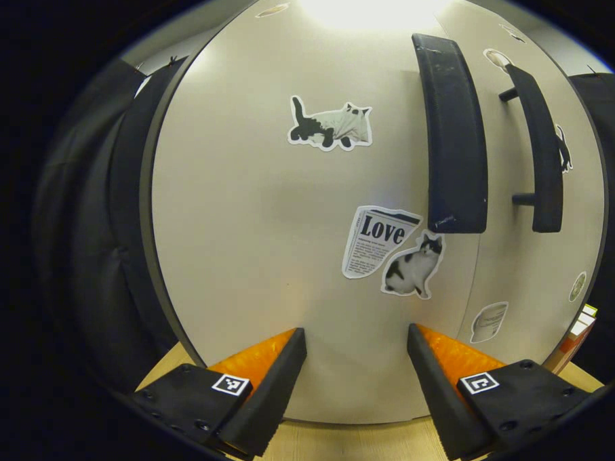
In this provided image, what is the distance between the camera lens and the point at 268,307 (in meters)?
0.148

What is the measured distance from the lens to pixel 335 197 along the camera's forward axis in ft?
0.427

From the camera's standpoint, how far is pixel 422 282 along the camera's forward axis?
0.132 m

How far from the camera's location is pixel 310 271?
140 millimetres

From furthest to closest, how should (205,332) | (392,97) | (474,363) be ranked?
(205,332) > (392,97) > (474,363)

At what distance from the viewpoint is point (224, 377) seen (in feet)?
0.238

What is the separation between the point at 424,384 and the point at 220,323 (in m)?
0.156

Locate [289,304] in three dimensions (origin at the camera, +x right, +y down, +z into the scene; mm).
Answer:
(-15, 58, 146)

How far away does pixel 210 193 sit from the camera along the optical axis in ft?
0.458

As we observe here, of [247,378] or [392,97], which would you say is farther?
[392,97]

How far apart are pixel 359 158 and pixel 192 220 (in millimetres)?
126

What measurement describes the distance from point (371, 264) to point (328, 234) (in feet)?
0.115

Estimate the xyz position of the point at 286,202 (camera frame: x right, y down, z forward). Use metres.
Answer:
(-0.013, -0.020, 0.134)

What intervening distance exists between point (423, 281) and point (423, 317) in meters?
0.037

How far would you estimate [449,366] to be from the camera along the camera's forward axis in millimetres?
69

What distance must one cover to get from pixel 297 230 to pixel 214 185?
0.069 m

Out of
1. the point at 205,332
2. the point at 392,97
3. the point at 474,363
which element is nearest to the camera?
the point at 474,363

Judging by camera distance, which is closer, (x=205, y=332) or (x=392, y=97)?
(x=392, y=97)

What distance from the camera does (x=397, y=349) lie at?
0.143m

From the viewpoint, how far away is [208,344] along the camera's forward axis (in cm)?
16.5

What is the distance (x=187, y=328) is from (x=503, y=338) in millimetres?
332

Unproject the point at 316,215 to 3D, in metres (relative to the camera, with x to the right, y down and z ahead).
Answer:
(0.006, -0.010, 0.134)

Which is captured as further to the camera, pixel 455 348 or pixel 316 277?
pixel 316 277
